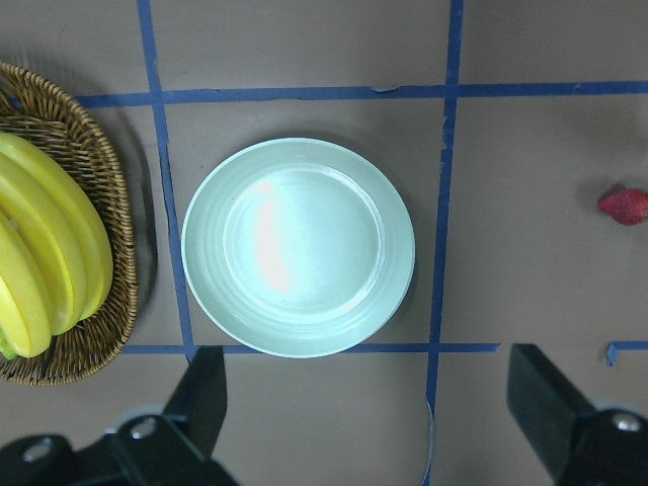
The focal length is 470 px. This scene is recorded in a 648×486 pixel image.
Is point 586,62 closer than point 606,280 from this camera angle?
Yes

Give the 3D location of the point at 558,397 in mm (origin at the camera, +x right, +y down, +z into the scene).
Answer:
(54, 37, 113)

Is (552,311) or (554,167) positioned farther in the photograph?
(552,311)

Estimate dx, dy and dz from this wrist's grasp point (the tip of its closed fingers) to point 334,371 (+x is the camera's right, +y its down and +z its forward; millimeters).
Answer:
(-9, 90, 308)

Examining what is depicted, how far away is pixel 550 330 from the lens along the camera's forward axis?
0.45 meters

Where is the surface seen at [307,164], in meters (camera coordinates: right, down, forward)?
(-0.020, -0.063, 0.387)

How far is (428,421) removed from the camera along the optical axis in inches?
19.13

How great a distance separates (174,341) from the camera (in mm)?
459

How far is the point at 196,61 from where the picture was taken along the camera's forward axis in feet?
1.23

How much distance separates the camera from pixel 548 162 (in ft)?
1.30

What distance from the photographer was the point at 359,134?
39.1 cm

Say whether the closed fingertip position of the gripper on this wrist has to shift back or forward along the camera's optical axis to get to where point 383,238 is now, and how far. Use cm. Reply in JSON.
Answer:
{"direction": "forward", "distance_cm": 24.8}

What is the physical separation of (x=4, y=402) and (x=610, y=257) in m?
0.61

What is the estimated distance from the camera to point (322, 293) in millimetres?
428

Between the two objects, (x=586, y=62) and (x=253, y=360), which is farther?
(x=253, y=360)

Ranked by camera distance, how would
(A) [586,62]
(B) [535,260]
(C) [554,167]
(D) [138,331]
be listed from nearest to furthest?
1. (A) [586,62]
2. (C) [554,167]
3. (B) [535,260]
4. (D) [138,331]

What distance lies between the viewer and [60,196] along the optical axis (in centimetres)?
36.5

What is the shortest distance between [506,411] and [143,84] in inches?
17.96

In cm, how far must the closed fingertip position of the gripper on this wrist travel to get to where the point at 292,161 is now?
25.2

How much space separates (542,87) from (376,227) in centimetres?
17.3

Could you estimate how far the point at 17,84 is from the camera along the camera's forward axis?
1.178 ft

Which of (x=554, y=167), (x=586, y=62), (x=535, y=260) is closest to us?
(x=586, y=62)

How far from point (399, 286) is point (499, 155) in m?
0.14

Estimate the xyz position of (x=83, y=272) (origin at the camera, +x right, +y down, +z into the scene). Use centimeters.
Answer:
(-19.3, 2.5, 36.7)

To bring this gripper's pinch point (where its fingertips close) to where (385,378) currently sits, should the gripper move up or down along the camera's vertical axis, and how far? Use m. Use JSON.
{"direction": "down", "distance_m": 0.097}

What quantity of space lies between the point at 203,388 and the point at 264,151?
281 millimetres

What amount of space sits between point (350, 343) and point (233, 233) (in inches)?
5.65
